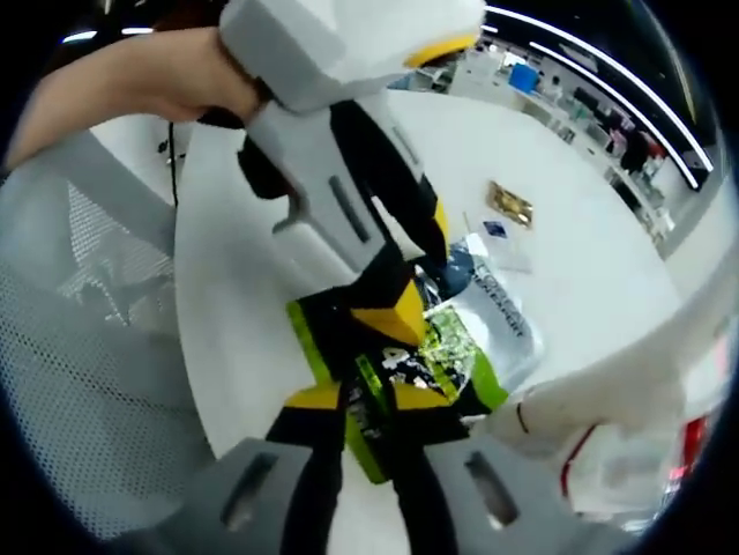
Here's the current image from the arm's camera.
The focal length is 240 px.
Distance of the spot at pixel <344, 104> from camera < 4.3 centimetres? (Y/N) N
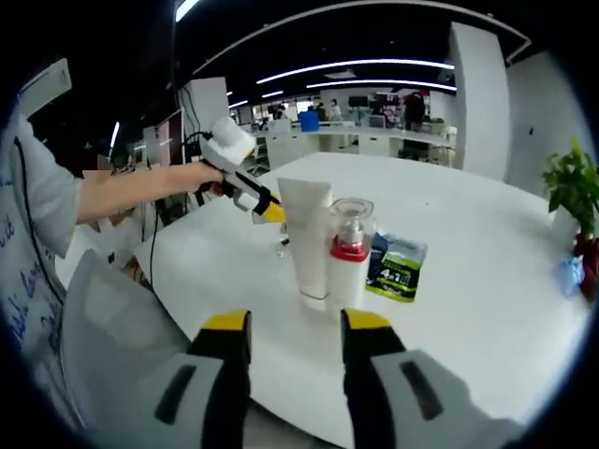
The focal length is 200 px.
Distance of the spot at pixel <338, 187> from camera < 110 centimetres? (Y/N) Y
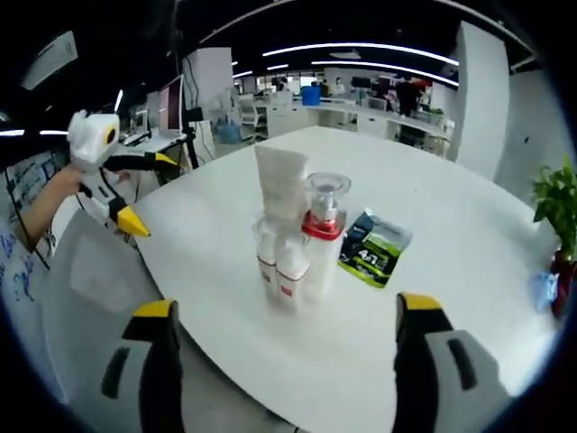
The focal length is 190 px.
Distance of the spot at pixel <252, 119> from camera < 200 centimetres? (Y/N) N
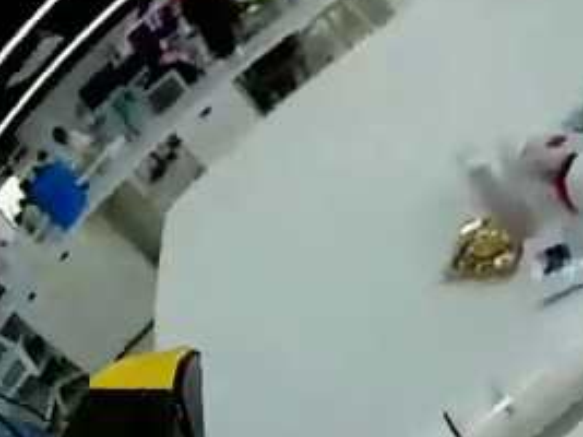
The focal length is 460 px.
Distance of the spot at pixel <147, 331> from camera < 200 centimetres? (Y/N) N
